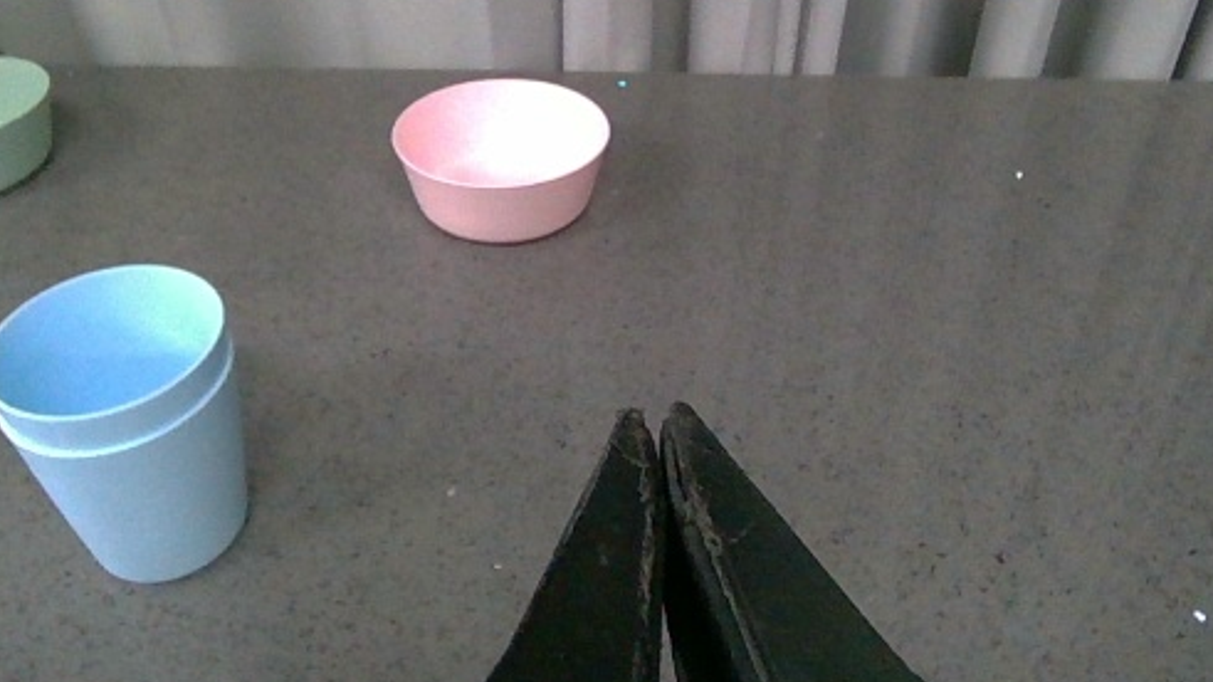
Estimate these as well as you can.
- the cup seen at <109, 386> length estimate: 113 mm.
